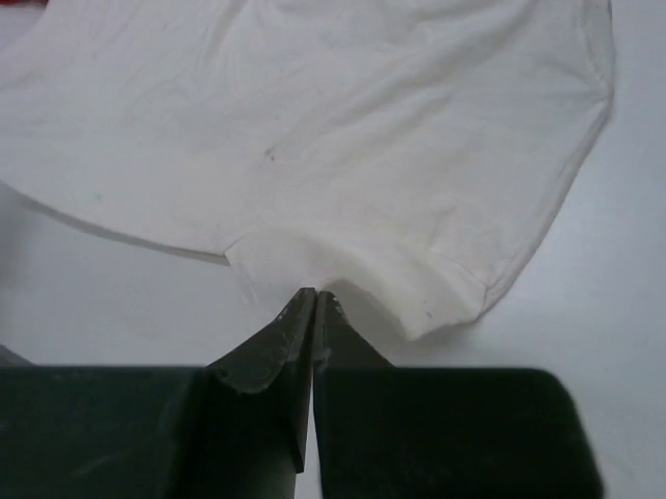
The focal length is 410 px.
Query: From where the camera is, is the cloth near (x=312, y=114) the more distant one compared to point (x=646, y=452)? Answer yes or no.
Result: Yes.
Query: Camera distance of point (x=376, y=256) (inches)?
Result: Estimated at 11.5 inches.
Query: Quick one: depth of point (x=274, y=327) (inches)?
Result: Around 4.0 inches.
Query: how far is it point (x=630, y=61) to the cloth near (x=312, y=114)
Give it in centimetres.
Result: My estimate is 23.2 centimetres.
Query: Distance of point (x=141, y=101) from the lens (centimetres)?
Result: Depth: 45.7 centimetres.
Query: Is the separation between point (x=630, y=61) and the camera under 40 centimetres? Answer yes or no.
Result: Yes.
